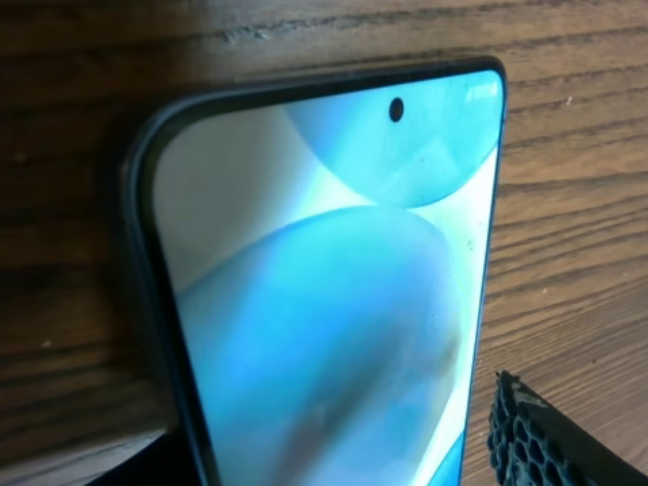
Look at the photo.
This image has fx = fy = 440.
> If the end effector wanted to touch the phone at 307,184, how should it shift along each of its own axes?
The phone at 307,184 is 1.1 centimeters to the left, 4.9 centimeters up and 0.2 centimeters back.
